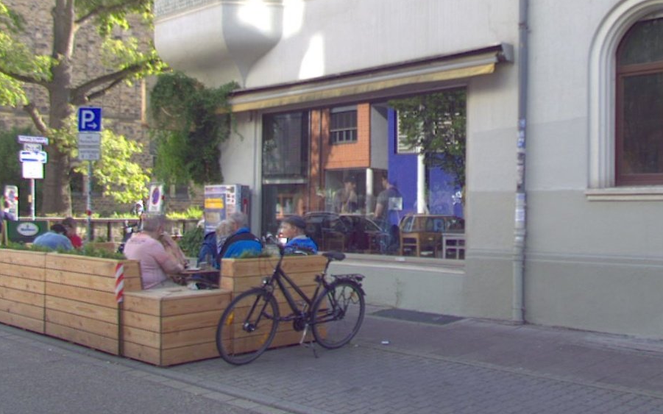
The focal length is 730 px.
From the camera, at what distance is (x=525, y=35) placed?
28.1 feet

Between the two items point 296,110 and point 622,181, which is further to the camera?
point 296,110

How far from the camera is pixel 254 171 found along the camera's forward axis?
41.2ft

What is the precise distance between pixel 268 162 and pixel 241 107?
1.02 metres

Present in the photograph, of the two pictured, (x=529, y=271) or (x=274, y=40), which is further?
(x=274, y=40)

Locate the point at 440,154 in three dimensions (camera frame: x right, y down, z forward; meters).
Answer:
(3.01, -1.39, 19.92)

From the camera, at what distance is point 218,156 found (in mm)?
13223

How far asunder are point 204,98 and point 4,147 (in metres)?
30.0

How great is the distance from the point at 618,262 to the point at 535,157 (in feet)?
5.19

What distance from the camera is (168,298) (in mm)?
6732

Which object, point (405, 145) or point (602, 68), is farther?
point (405, 145)

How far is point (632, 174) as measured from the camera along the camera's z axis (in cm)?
806

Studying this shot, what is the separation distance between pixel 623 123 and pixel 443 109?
31.4 feet

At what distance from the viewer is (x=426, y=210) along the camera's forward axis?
1193 centimetres

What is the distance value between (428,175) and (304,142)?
525cm

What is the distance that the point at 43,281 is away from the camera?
27.9 ft

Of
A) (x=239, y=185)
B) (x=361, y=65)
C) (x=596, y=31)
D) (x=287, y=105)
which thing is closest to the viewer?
(x=596, y=31)

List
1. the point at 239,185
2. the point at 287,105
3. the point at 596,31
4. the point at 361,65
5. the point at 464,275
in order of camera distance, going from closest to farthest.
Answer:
the point at 596,31 < the point at 464,275 < the point at 361,65 < the point at 287,105 < the point at 239,185

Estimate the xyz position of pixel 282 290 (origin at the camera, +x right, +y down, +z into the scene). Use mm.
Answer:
(-468, 790, 7297)

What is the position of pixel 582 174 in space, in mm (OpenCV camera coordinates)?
(2874, -361, 8151)

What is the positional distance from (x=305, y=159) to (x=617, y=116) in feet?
30.8

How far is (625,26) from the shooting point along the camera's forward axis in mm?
7949

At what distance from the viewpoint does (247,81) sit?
12.7 metres
